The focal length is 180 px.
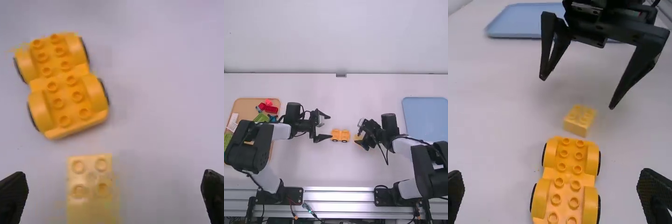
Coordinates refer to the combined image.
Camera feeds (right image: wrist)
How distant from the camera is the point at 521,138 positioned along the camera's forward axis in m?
0.238

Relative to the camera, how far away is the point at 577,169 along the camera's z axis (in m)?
0.186

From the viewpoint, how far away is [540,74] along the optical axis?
9.22 inches

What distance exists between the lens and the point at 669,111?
0.282 metres

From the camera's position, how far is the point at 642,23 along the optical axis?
17.8 centimetres

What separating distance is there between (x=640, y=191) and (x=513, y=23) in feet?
1.764

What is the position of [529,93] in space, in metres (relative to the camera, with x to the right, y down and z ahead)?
(-0.050, -0.030, 0.302)

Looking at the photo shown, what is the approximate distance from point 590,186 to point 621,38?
0.523ft

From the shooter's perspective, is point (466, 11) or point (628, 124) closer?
point (628, 124)

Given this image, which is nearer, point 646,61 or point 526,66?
point 646,61

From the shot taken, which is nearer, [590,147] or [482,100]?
[590,147]

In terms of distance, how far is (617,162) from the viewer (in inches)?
8.58

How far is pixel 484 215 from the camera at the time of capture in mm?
172

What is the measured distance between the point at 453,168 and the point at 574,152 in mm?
142

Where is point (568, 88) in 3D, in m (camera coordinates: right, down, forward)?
(0.014, -0.040, 0.315)

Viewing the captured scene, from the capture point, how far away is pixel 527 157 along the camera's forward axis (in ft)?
0.718

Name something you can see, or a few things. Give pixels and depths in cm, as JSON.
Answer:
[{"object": "block", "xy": [579, 120], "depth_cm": 23.9}]
